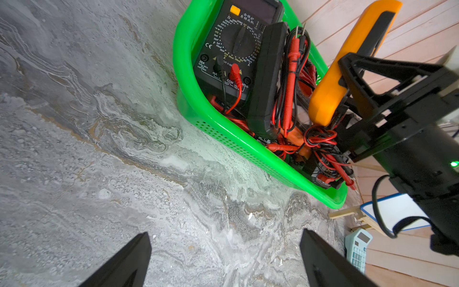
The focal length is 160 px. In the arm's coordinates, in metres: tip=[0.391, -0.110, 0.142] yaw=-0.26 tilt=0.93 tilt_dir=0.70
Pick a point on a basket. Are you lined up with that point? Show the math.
Basket: pixel (223, 129)
Spot straight below the gripper: (160, 213)
Offset right in the image ≈ 0.022 m
Offset up in the image ≈ 0.077 m
Image right, in the arm's axes = (cos(yaw), sin(yaw)) = (cos(-0.26), sin(-0.26)) = (0.966, -0.257)
Image up, in the arm's axes = (-sin(yaw), cos(yaw)) = (0.257, 0.966)
Move = offset right × image right + offset up × image up = 0.022 × (0.966, -0.257) + 0.077 × (0.257, 0.966) = (0.041, 0.069) m
Goal = tip + move = (0.391, -0.110) + (0.041, 0.069) = (0.432, -0.041) m
Length of the move = √(0.041² + 0.069²) = 0.080 m
Lined up (within 0.02 m)? 0.080 ≥ 0.02, so no
